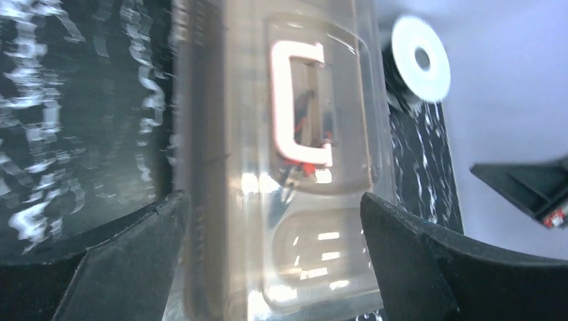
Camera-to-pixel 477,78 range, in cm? It's about 74.6 centimeters away.
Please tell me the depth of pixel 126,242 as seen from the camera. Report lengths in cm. The camera is 8.9 centimeters from pixel 126,242.
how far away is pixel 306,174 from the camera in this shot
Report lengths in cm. Pixel 306,174 sits about 25.4 centimeters away.
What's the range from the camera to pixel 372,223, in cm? It's 13.2 centimeters away.
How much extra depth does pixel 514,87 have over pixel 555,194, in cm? By about 35.9 centimeters.
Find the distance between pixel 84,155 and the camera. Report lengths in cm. It's about 35.2 centimeters away.
